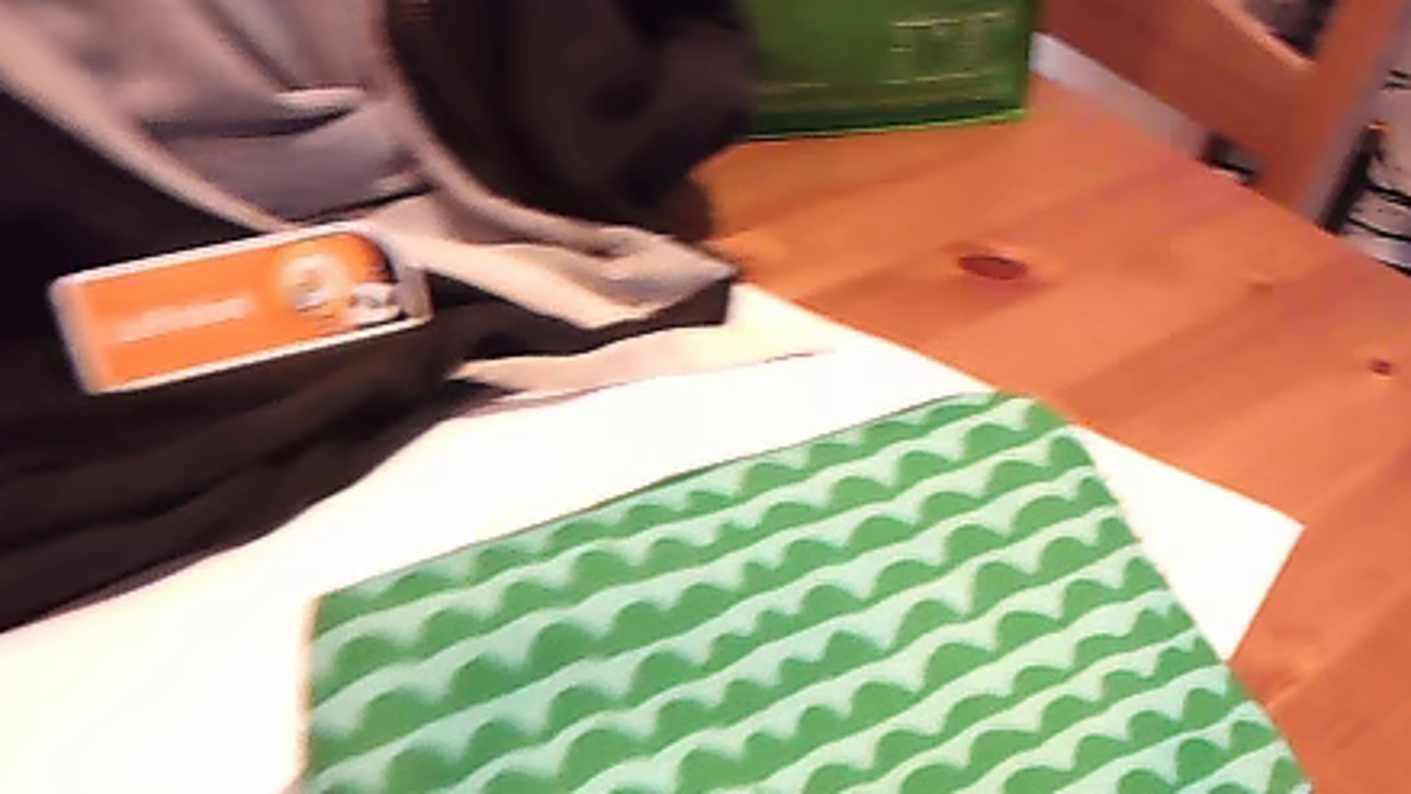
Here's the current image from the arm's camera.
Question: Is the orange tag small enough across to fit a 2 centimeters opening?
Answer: no

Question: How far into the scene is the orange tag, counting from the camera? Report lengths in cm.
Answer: about 45.0 centimeters

